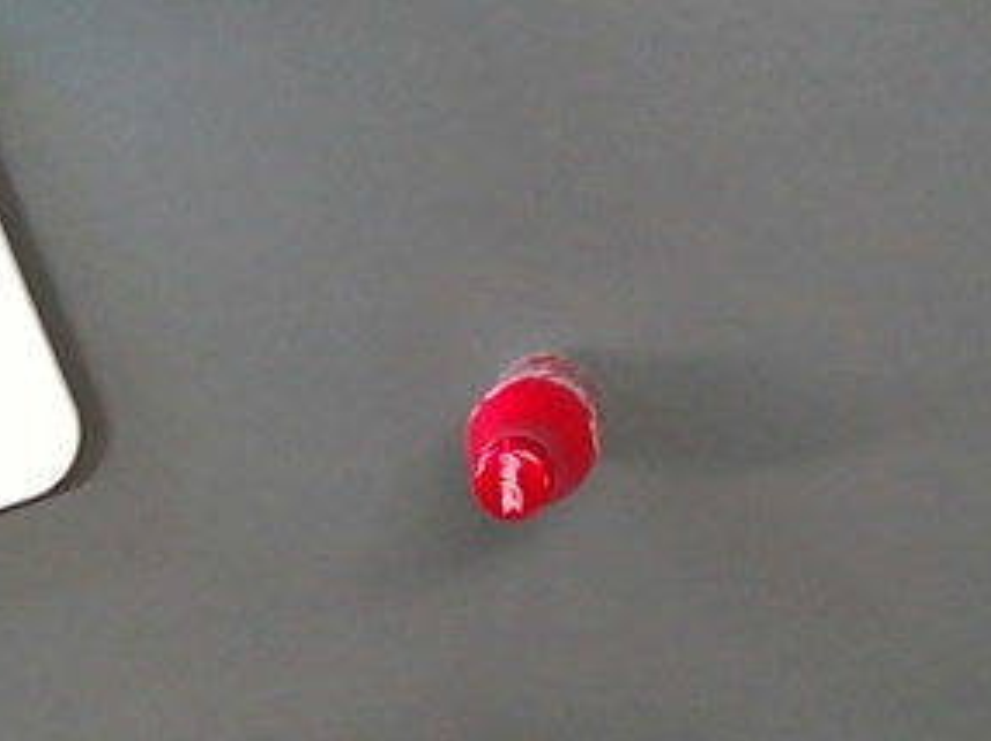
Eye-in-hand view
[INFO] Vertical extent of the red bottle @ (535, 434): 0.15 metres
